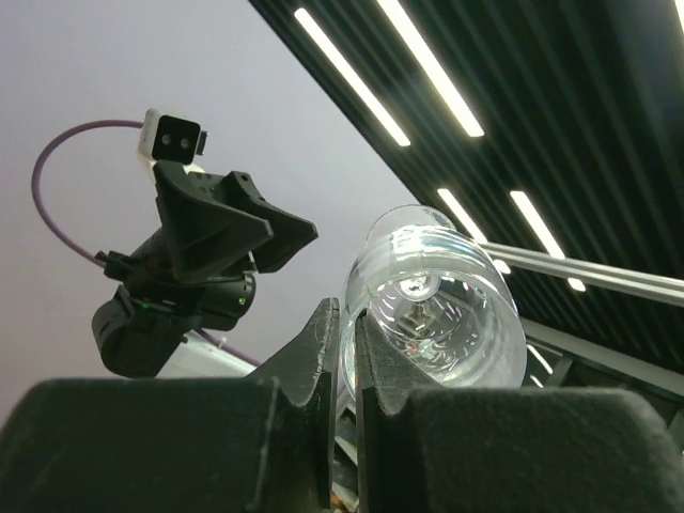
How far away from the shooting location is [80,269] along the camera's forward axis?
695 mm

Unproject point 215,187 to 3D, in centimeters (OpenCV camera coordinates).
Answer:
(-12.1, -6.6, 37.9)

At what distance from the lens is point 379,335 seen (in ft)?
0.36

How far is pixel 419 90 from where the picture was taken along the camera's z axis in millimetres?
2657

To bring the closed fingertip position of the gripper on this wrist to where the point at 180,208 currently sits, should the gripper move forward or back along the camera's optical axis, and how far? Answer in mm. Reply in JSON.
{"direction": "forward", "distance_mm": 172}

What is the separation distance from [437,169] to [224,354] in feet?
10.03

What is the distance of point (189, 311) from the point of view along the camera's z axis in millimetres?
427

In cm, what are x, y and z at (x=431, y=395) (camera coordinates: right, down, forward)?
(0.7, 1.1, 3.4)

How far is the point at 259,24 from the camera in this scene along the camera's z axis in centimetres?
76.3

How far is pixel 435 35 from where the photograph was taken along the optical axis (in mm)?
2173

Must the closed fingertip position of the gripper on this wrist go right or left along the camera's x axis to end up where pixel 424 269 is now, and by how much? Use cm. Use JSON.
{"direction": "right", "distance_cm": 2.7}

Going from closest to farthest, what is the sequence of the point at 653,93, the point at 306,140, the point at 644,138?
the point at 306,140 < the point at 653,93 < the point at 644,138

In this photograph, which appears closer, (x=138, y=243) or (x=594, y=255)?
(x=138, y=243)

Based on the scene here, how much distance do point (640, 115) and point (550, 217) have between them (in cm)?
109.0

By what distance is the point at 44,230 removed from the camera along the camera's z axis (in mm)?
659

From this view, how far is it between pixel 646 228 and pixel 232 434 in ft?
9.49

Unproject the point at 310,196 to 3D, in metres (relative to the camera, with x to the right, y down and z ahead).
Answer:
(-0.080, -0.134, 0.875)

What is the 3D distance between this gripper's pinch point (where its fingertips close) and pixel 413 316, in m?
0.03

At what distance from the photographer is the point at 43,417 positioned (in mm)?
33

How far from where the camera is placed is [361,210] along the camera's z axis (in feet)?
3.10

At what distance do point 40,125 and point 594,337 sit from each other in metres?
4.55

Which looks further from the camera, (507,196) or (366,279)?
(507,196)

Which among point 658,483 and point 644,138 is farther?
point 644,138

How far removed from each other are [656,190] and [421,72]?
4.701 feet

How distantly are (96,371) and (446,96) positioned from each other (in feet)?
7.55

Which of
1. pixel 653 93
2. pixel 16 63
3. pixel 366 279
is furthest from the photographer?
pixel 653 93

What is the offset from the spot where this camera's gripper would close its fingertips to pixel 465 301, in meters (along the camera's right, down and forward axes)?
(0.045, -0.003, 0.010)
